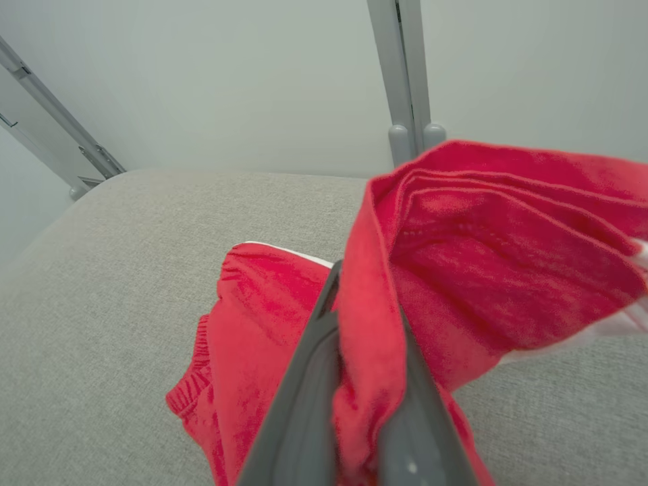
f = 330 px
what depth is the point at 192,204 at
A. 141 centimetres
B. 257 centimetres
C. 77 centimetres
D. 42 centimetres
D

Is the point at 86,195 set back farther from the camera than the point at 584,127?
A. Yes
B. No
A

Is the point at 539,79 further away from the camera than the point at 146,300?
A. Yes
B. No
A

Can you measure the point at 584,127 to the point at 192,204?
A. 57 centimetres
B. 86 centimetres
A

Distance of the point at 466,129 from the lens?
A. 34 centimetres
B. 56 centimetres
B

